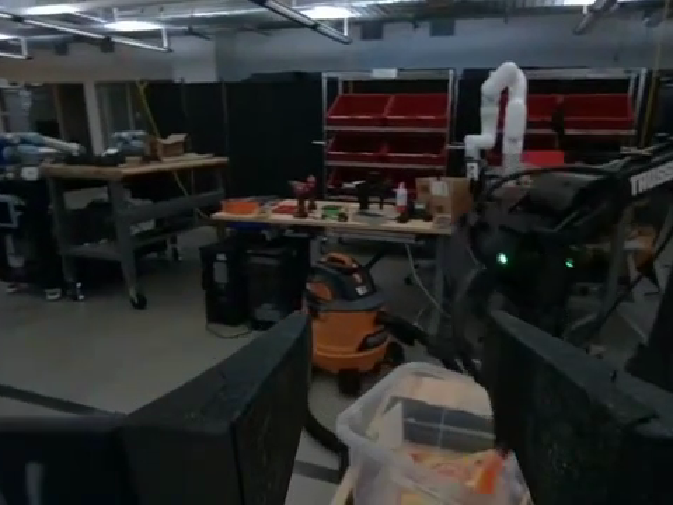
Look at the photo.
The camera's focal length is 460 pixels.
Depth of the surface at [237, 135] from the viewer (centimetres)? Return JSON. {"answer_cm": 479}
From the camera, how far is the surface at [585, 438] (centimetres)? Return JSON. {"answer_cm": 6}
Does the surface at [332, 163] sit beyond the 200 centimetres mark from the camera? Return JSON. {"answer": true}
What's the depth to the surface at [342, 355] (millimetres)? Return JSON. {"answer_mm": 2277}
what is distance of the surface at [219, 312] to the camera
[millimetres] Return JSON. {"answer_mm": 3118}
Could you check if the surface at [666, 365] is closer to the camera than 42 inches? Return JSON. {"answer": true}
